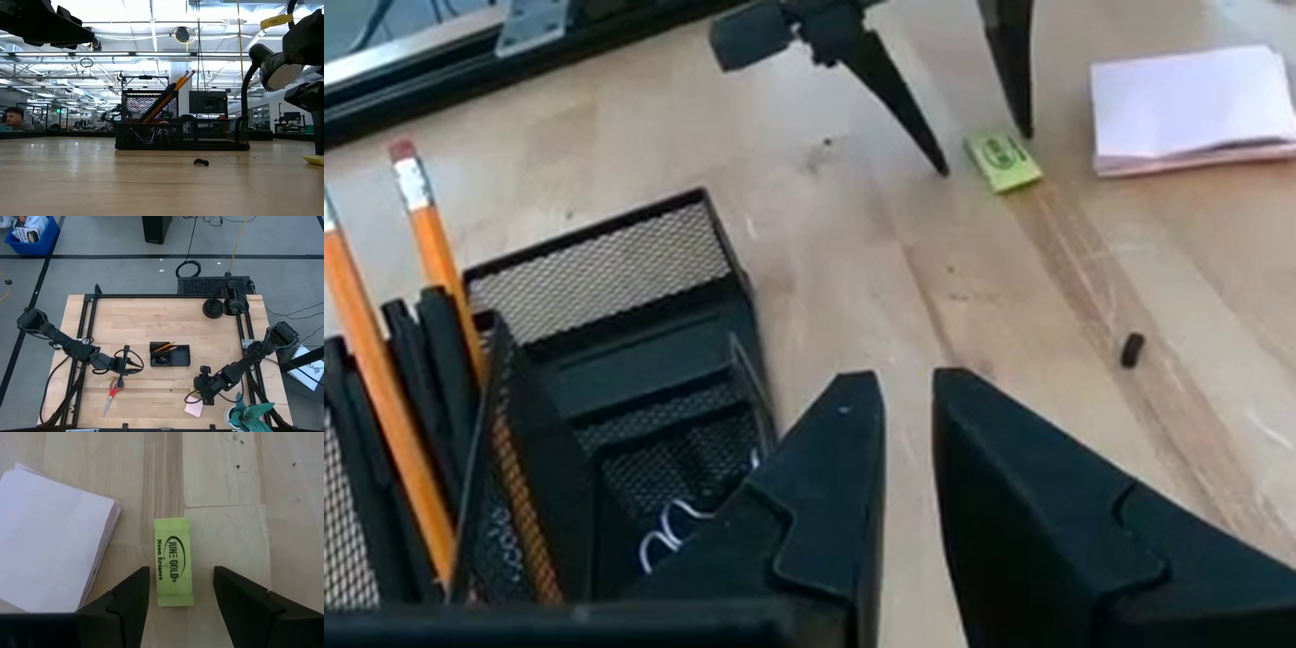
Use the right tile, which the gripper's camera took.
- lateral correction for the eraser at (999, 159): right
- the eraser at (999, 159) forward offset from the fingertips along the gripper's pointing direction: 0.293 meters
